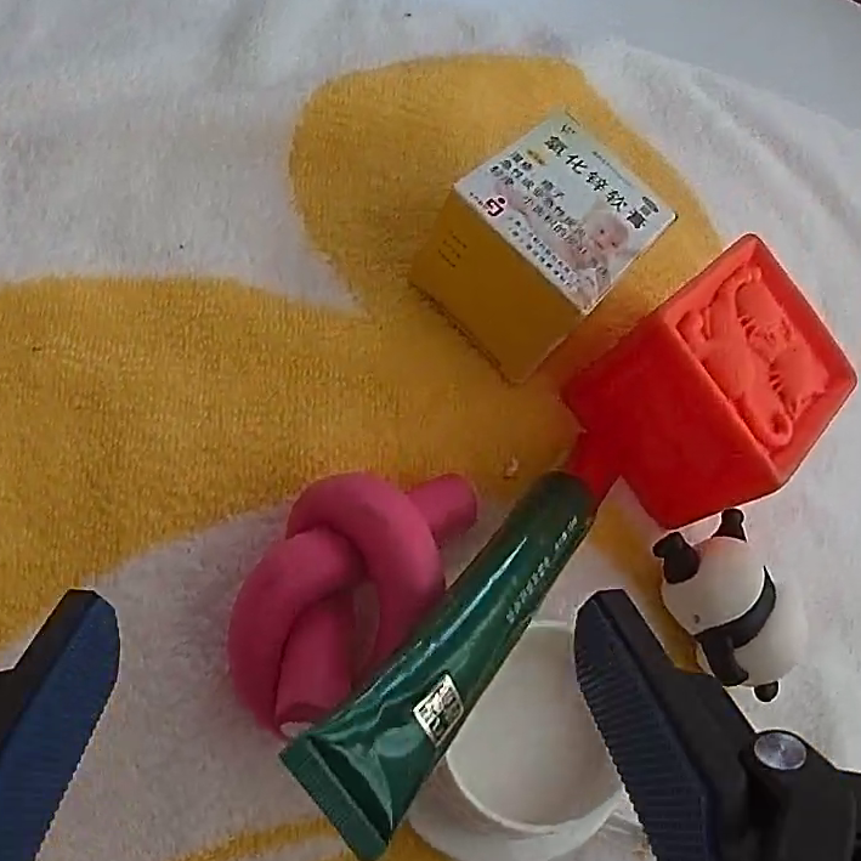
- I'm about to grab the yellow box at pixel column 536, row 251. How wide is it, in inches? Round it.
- Roughly 2 inches.
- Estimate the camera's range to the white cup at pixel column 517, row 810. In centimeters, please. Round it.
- 14 centimeters from the camera.
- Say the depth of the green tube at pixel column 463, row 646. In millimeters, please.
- Around 135 millimeters.
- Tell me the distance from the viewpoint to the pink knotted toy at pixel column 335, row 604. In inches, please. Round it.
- The depth is 6 inches.
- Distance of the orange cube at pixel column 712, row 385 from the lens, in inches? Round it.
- Looks like 6 inches.
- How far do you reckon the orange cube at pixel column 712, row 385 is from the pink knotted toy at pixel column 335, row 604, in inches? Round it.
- They're about 4 inches apart.
